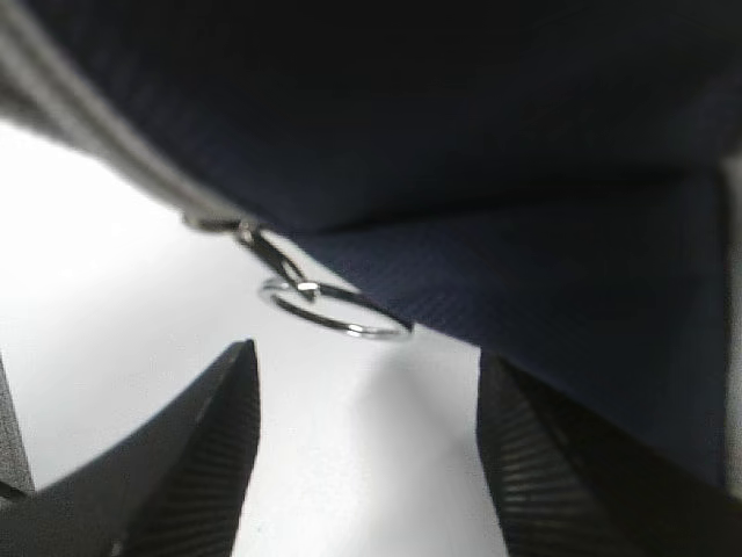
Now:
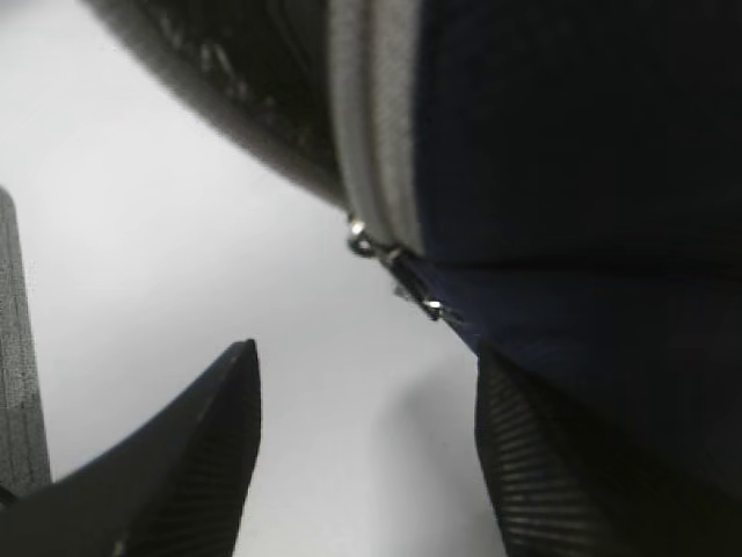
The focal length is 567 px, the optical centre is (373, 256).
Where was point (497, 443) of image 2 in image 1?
on the gripper
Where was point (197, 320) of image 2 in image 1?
[152, 290]
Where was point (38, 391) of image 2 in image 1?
[4, 381]
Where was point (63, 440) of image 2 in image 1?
[32, 427]
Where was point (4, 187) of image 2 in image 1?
out of view
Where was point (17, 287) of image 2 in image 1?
out of view
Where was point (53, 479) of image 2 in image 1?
[27, 467]
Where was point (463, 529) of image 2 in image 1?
[433, 469]
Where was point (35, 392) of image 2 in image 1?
[1, 382]
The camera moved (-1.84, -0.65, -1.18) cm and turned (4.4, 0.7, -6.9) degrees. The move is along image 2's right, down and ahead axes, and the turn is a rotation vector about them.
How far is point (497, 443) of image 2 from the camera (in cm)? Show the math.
In image 1: it moves with the camera, so can't triangulate
Depth by eye ~ 10.4 cm
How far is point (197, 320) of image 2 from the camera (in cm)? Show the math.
In image 1: (152, 290)
Lens distortion: small
Corrected for the turn = (152, 290) rotated by (-4.4, -0.7, 6.9) degrees = (138, 307)
Shift in x = 138 - 197 = -59 px
Pixels from centre = 138 - 373 = -235 px
Depth = (focal length * move right - pixels from centre * move ahead) / shift = (567 * (-1.84) - (-235) * (-1.18)) / (-59) = (-1043.28 - 277.3) / (-59) = -1320.58 / (-59) = 22.4 cm
